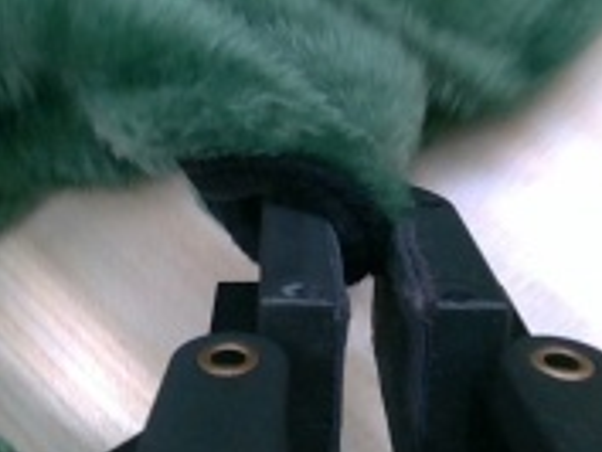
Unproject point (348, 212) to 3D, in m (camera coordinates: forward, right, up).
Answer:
(0.092, 0.006, 0.002)

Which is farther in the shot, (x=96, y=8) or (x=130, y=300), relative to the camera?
(x=130, y=300)

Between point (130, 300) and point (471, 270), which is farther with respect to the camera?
point (130, 300)

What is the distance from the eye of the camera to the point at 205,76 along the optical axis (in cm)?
9.5

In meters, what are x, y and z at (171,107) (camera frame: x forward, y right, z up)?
(0.095, -0.017, 0.016)

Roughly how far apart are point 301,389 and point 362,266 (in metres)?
0.023

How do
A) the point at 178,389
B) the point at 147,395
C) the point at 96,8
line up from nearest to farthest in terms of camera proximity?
the point at 178,389 → the point at 96,8 → the point at 147,395

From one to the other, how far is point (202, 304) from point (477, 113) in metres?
0.064

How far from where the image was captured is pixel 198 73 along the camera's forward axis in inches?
3.73

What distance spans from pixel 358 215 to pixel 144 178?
6.6 cm

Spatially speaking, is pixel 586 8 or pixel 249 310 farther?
pixel 586 8

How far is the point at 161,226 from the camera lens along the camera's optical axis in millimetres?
144

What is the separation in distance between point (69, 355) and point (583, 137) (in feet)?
0.351

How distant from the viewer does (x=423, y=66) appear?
0.132 m

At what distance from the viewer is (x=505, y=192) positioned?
14.3 centimetres

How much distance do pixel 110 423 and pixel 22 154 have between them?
0.050m

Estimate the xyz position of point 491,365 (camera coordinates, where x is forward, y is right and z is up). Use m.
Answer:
(0.073, 0.018, -0.013)

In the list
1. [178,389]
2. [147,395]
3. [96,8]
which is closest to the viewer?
[178,389]

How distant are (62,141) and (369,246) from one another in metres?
0.065

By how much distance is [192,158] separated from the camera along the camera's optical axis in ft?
0.312

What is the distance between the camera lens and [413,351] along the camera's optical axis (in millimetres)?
77

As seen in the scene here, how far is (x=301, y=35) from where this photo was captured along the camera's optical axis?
0.113m

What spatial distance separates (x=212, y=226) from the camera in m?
0.143
